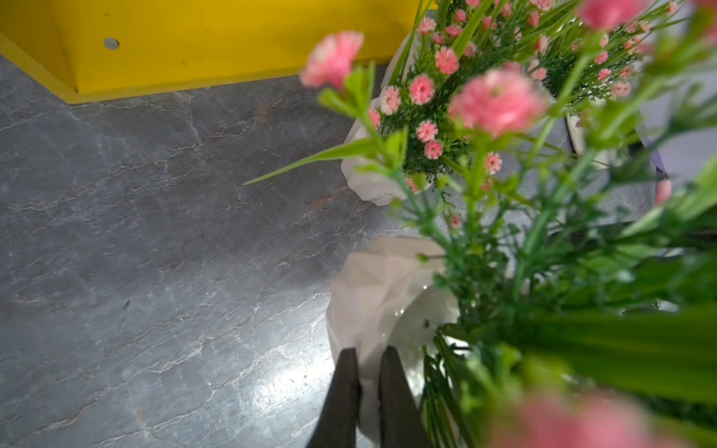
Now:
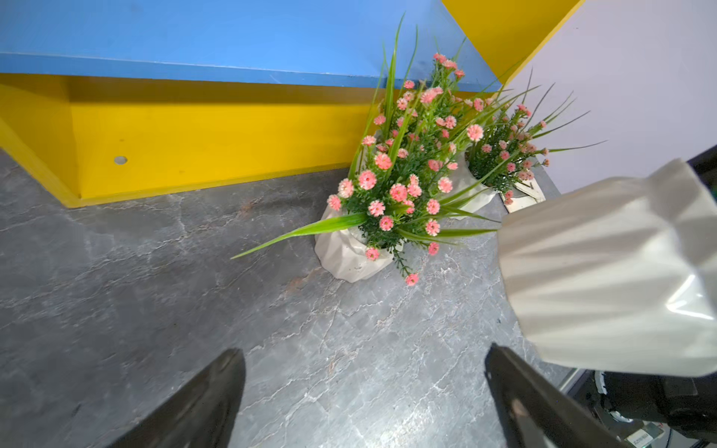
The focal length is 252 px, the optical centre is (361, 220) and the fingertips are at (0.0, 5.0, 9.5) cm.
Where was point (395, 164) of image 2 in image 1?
[459, 67]
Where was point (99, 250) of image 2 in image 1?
[113, 155]
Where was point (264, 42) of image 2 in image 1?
out of view
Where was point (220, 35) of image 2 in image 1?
out of view
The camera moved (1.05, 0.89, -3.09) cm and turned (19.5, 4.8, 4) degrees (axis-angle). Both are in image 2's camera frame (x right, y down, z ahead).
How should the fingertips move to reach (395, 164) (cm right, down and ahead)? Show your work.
Same point in image 1: (459, 67)
Lens distortion: small
Corrected for the turn = (459, 67) rotated by (-19.5, -4.8, -4) degrees = (418, 165)
Shift in x = 418 - 395 = 23 px
Pixels from centre = 418 - 361 = 57 px
Depth = (focal length * move right - pixels from centre * move ahead) / shift = (252 * 1.05 - 57 * (-3.09)) / 23 = (264.6 - (-176.13)) / 23 = 440.73 / 23 = 19.2 cm
Right of the camera ~ 2.6 cm
Down from the camera ~ -4.0 cm
Offset = (right, down, depth) - fingertips = (2.6, -4.0, 19.2) - (0.0, 5.0, 9.5) = (2.6, -9.0, 9.7) cm
Is that point where the fingertips would close? no
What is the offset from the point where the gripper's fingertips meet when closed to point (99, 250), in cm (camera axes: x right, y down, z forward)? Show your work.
Same point in image 1: (113, 155)
Lens distortion: small
Corrected for the turn = (113, 155) rotated by (-19.5, -4.8, -4) degrees = (72, 260)
Shift in x = 72 - 99 = -27 px
Pixels from centre = 72 - 361 = -289 px
Depth = (focal length * move right - pixels from centre * move ahead) / shift = (252 * 1.05 - (-289) * (-3.09)) / (-27) = (264.6 - 893.01) / (-27) = -628.41 / (-27) = 23.3 cm
Right of the camera ~ -24.4 cm
Down from the camera ~ 2.6 cm
Offset = (right, down, depth) - fingertips = (-24.4, 2.6, 23.3) - (0.0, 5.0, 9.5) = (-24.4, -2.4, 13.8) cm
Is that point where the fingertips would close? no
